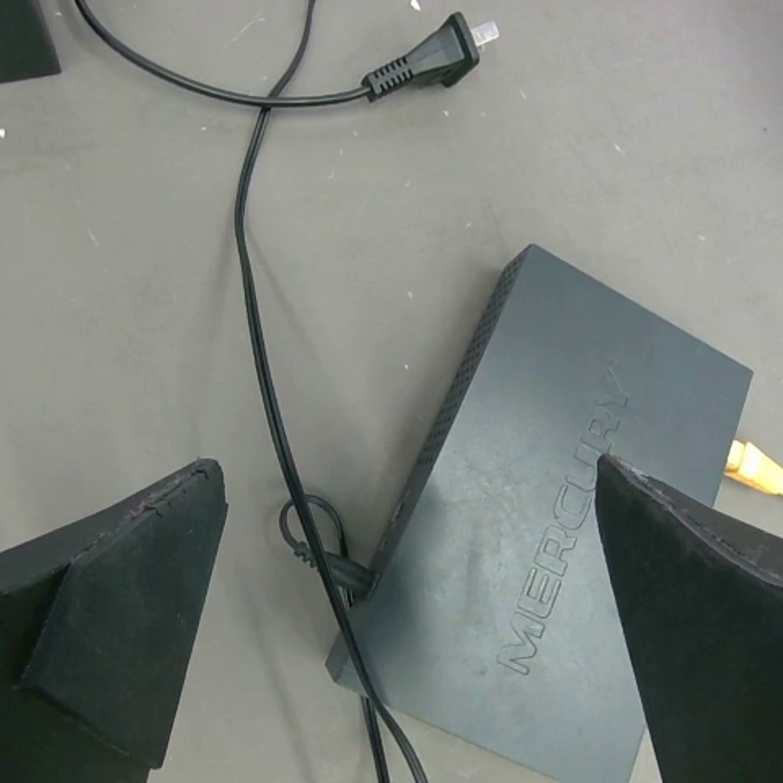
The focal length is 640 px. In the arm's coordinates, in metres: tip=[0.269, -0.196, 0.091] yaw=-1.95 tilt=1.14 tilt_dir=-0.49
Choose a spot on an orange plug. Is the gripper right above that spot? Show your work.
Orange plug: pixel (752, 467)
Going straight down, the gripper lands at: (358, 500)
Error right in the picture ≈ 0.148 m
Error up in the picture ≈ 0.014 m
Picture right, in the arm's axes = (cos(yaw), sin(yaw)) = (cos(-1.95), sin(-1.95)) = (-0.370, -0.929)
Picture up, in the arm's axes = (-sin(yaw), cos(yaw)) = (0.929, -0.370)
Move = error right × picture right + error up × picture up = 0.148 × (-0.370, -0.929) + 0.014 × (0.929, -0.370) = (-0.042, -0.143) m
Target = tip + move = (0.269, -0.196) + (-0.042, -0.143) = (0.227, -0.339) m
Length of the move = √((-0.042)² + (-0.143)²) = 0.149 m
Lined up (within 0.02 m)? 0.149 ≥ 0.02, so no
